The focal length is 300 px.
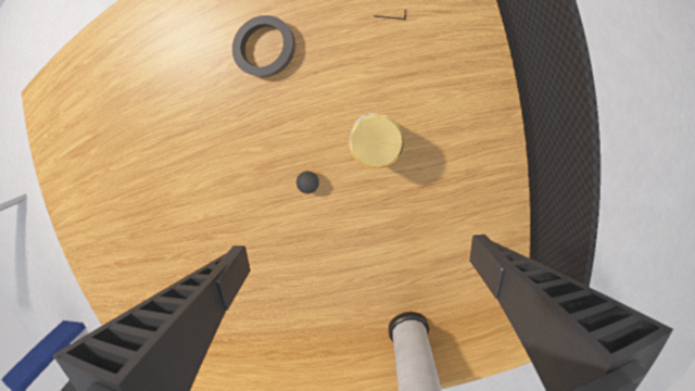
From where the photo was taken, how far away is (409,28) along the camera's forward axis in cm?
43.5

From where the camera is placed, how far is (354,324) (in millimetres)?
604

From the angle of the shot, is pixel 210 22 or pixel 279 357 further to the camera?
pixel 279 357

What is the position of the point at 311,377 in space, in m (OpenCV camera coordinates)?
(-0.083, 0.413, 0.583)

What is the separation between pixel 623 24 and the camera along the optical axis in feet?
2.746

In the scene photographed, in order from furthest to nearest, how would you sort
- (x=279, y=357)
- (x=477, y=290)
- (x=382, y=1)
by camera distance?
(x=279, y=357), (x=477, y=290), (x=382, y=1)

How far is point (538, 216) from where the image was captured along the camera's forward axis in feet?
2.056

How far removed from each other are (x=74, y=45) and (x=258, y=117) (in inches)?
22.80

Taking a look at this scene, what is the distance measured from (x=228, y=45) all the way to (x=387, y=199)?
1.312 feet

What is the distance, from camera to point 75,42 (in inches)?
17.36

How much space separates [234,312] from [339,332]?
0.247 metres

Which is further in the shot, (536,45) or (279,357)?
(279,357)

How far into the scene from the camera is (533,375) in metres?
1.453

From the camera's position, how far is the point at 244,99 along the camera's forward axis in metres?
0.480

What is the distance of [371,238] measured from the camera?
54.3 cm

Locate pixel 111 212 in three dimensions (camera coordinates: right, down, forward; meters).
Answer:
(-0.575, 0.041, 0.560)

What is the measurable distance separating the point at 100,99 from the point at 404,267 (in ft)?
2.513
